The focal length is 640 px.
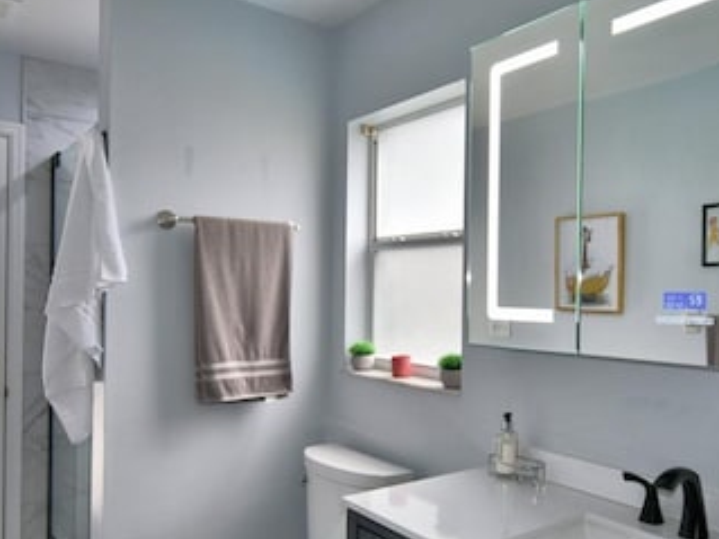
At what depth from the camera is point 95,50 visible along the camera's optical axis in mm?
3192

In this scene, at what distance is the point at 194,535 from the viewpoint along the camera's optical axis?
238cm

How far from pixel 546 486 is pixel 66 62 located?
3.05 meters

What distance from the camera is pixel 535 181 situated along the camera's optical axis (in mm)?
1728

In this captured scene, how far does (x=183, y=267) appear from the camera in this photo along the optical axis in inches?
95.0

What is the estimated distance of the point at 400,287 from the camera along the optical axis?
2574 millimetres

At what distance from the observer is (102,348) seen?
2.26 meters

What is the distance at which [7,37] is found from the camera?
3.04m

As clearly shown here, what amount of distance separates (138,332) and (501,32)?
1.58 meters

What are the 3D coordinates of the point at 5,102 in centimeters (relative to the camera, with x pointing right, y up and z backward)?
(-170, 80, -324)

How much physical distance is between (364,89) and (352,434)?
1.37m

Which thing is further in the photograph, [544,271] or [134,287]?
[134,287]

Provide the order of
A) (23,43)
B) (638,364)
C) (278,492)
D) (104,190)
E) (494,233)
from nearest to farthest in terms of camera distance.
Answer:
(638,364), (494,233), (104,190), (278,492), (23,43)

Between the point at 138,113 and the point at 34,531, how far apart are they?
2221 millimetres

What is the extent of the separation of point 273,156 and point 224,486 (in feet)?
4.27

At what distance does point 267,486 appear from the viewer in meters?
2.55

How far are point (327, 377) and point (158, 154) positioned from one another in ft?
3.63

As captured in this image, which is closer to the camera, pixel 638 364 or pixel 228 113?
pixel 638 364

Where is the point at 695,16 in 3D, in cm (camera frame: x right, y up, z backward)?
(73, 55, -139)

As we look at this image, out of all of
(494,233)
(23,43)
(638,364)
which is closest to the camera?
(638,364)

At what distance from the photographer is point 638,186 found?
147 centimetres

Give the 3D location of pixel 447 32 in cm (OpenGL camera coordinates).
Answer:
(30, 80, -221)
